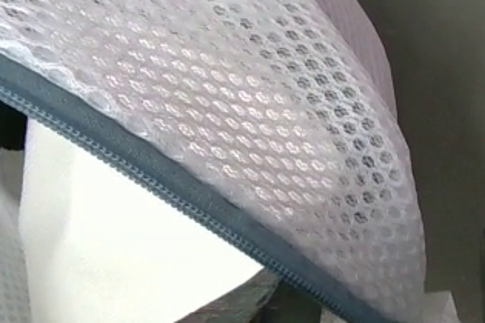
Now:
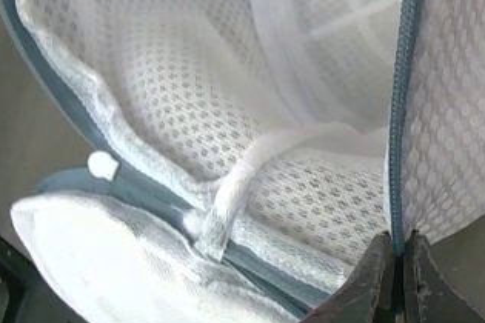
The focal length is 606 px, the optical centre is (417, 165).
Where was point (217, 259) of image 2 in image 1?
out of view
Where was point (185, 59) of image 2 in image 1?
out of view
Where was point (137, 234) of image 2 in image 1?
out of view
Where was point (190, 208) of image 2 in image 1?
out of view
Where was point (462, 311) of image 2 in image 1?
on the gripper
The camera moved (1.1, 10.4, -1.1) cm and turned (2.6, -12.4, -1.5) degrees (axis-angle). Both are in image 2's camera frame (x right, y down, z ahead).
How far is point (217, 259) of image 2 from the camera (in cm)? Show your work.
Match in image 1: out of view, so can't triangulate
Depth ≈ 16.7 cm
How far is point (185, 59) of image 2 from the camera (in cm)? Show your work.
Match in image 1: out of view, so can't triangulate
Depth ≈ 19.1 cm
